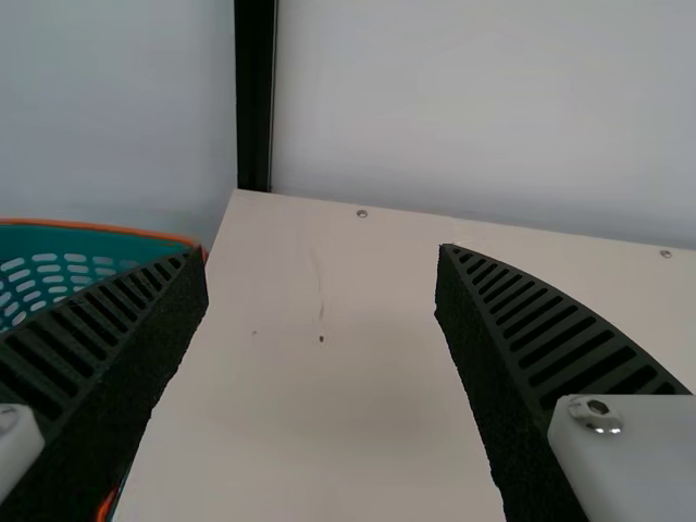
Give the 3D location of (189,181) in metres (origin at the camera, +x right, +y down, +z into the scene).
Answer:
(-0.233, -0.108, 0.623)

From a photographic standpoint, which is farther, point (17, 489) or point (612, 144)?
point (612, 144)

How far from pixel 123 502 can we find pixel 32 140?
526 millimetres

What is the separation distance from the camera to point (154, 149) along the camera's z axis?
59.1 centimetres

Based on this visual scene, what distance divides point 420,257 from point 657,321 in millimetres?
289

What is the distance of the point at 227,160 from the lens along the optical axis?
59.8cm

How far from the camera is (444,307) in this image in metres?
0.130

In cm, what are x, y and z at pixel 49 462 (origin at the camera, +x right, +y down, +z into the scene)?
(-4.8, 3.3, 6.7)

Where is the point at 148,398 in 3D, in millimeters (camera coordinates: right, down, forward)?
(-48, 34, 101)

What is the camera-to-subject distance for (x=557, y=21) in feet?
1.567

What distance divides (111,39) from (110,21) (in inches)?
0.81

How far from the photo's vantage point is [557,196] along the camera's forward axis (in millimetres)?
627

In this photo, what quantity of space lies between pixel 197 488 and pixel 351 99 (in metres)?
0.453

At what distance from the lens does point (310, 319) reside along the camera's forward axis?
0.433m

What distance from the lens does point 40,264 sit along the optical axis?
0.590 metres

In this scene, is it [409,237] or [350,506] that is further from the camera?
[409,237]

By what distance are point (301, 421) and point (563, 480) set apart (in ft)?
1.038

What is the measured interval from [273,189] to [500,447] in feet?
1.888

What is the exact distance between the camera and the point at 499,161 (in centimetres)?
59.3

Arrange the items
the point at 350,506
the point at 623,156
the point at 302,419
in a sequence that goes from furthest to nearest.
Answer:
the point at 623,156, the point at 302,419, the point at 350,506

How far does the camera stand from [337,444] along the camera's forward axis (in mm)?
345

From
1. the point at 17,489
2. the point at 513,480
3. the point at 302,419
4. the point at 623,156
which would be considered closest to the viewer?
the point at 17,489

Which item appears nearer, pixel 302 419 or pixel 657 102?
pixel 302 419
